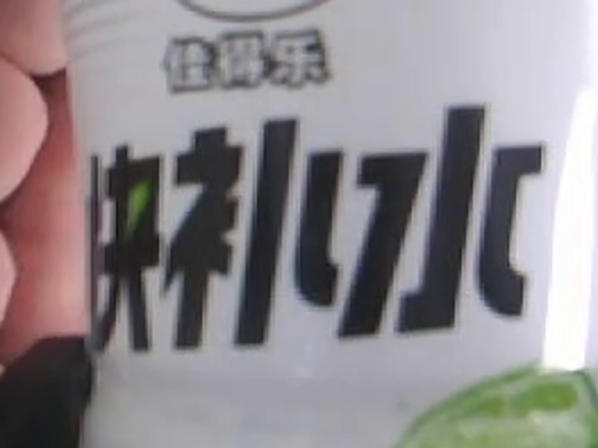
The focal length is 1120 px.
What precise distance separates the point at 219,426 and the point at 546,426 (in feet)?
0.087

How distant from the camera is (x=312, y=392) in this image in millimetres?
90

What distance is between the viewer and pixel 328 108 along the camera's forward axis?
0.290ft

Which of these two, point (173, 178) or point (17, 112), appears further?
point (17, 112)

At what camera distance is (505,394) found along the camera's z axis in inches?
3.59

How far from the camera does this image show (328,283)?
90 millimetres

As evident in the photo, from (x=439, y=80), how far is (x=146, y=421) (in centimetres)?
3.7

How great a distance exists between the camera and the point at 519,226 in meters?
0.091

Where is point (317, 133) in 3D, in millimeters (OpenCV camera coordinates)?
(1, -7, 89)

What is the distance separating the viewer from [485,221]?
0.090m

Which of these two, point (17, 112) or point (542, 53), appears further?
point (17, 112)

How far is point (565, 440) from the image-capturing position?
0.093 meters

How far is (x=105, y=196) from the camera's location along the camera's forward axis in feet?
0.325

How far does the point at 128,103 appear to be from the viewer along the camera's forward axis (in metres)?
0.095

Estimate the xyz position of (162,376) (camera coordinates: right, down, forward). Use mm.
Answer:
(-11, 13, 95)

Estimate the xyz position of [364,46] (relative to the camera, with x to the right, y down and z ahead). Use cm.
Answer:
(0.5, -1.4, 8.8)

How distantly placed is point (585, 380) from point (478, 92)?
26mm

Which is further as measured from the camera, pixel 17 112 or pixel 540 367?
pixel 17 112
